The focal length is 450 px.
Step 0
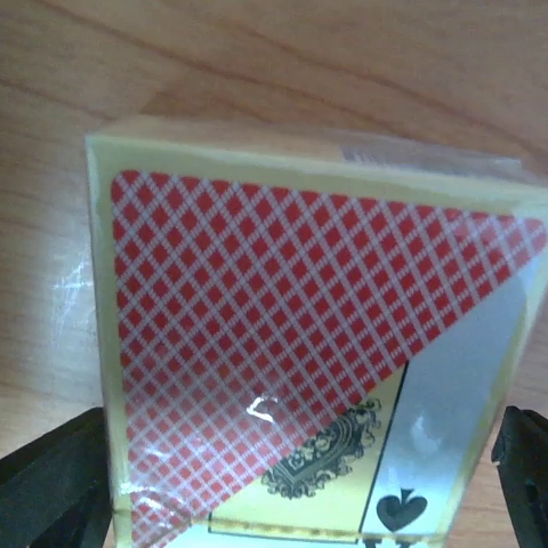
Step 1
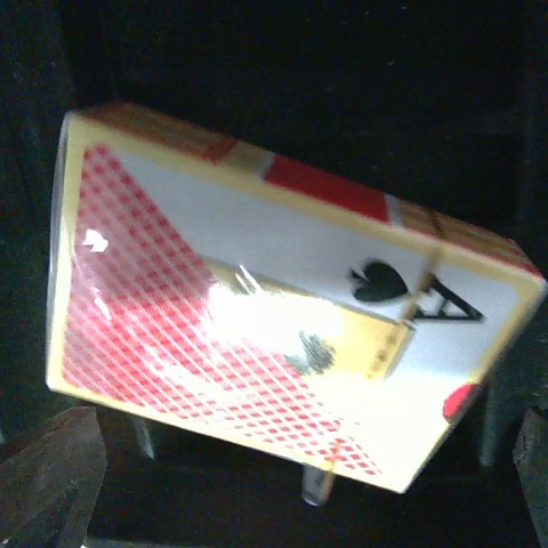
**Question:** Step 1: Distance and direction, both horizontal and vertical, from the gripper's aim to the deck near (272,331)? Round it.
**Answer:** 1 cm to the left; 2 cm up

